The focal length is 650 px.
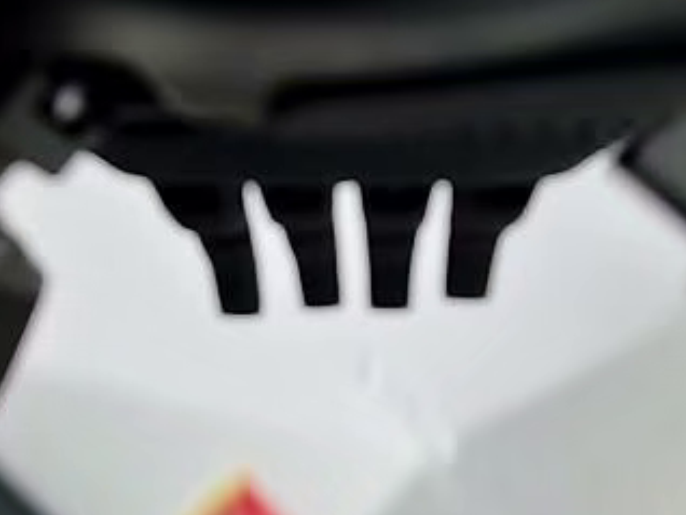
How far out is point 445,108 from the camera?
0.062m

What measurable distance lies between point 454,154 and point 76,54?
4.0 centimetres

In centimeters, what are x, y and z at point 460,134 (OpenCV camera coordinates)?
(1.3, -1.3, 7.2)

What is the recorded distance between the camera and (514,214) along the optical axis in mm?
112

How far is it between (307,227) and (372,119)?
0.194 feet

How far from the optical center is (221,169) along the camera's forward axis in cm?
8.2

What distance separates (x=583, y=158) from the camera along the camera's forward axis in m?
0.076

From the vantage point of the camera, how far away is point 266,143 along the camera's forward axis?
74 mm

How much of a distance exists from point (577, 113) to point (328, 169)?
0.030 meters

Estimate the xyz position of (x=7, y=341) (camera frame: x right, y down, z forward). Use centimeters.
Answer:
(-5.0, 1.3, 9.9)

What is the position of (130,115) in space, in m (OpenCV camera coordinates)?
(-0.023, -0.015, 0.072)

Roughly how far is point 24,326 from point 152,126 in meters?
0.045

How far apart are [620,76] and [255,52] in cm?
3.2

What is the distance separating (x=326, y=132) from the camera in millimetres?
69

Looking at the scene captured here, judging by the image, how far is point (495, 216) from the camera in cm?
11.2

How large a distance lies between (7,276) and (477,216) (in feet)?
0.243

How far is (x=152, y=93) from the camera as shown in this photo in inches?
2.66

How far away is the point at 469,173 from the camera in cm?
8.0
